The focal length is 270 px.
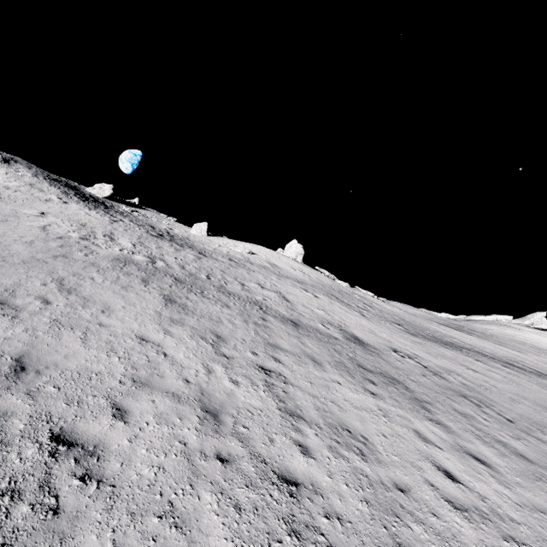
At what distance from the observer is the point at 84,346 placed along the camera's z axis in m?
7.33

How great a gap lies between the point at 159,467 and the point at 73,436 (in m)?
1.61

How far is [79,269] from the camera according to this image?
12500 millimetres

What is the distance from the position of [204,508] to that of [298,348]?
26.9ft

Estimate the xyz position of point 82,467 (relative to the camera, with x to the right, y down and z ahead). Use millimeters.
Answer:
(-3017, 3058, 4320)

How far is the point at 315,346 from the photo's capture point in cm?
1309

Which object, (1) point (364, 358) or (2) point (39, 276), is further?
(1) point (364, 358)

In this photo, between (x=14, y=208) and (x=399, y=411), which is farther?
(x=14, y=208)

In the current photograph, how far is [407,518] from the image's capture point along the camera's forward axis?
5457mm

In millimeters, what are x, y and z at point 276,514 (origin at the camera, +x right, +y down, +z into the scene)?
(51, 4100, 4645)

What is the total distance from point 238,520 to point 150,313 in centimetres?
801

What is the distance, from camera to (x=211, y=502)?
4469mm

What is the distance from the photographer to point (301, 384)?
30.4ft

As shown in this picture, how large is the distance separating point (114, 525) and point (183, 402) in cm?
288

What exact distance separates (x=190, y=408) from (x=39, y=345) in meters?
4.07

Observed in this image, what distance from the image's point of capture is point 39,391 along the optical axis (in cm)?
546

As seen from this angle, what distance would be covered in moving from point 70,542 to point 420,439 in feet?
28.6

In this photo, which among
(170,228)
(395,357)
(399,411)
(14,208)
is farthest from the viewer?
(170,228)

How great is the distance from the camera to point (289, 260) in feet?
132

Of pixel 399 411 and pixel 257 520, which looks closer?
pixel 257 520

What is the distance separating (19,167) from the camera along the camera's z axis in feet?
101

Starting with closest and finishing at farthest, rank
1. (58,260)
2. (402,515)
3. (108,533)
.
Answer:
(108,533) → (402,515) → (58,260)

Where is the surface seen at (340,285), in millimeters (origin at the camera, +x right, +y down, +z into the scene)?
(9207, 1701, 37531)
